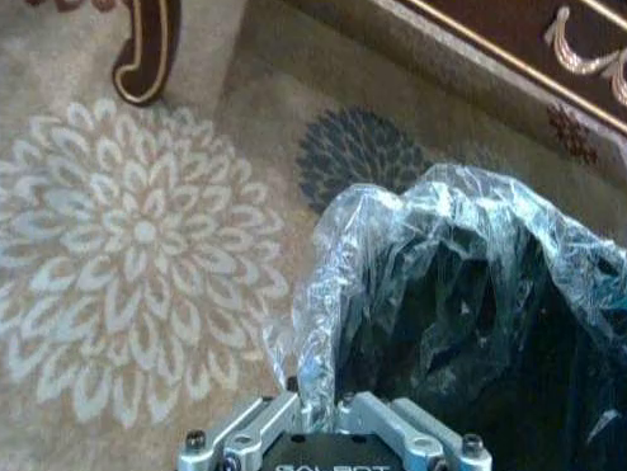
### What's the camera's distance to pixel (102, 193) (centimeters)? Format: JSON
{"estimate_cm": 60.8}

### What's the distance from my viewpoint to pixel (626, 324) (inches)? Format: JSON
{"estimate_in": 8.7}

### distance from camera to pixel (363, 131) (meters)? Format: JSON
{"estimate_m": 0.924}

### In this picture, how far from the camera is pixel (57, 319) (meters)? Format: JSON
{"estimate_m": 0.507}

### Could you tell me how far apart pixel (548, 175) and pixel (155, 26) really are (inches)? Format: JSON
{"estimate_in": 41.5}

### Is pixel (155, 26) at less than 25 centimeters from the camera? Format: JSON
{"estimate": false}

